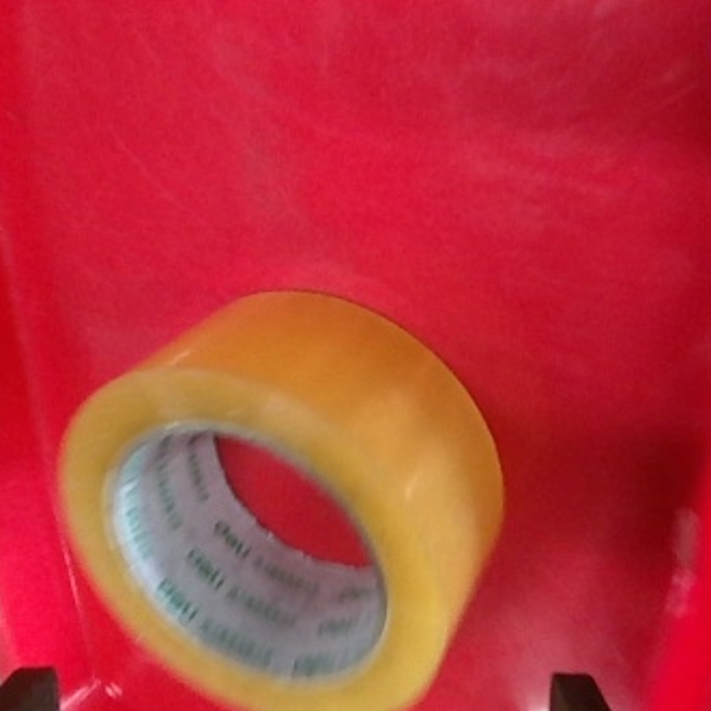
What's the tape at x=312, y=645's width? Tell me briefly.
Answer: 0.11 m, roughly.
